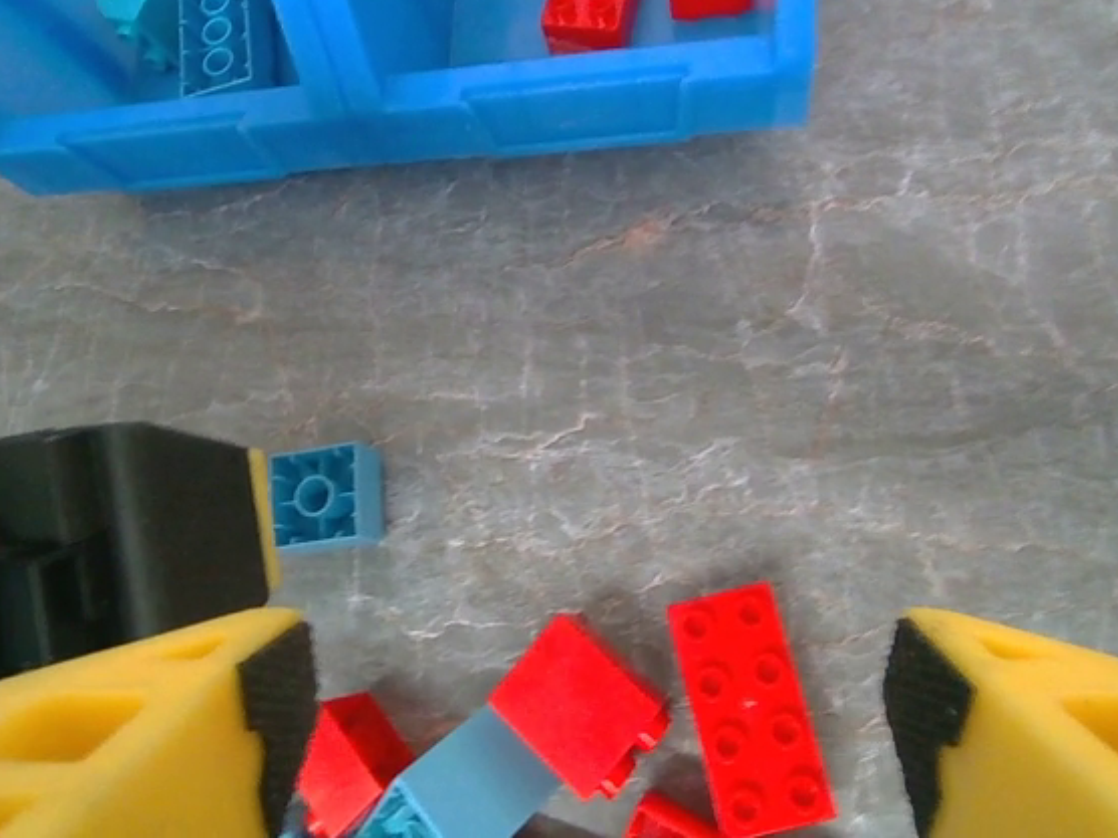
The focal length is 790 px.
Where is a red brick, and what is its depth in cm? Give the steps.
Position in the image: (755, 708)
Endpoints: (696, 726), (806, 698)
Span in the image = sqrt((806 - 696)^2 + (726 - 698)^2) = 114 px
Actual span ≈ 3.2 cm
Distance = focal length * actual span / span in the image = 790 * 3.2 / 114 = 22.2 cm
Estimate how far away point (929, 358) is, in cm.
26.2
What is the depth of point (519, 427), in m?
0.28
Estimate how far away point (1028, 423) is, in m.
0.25
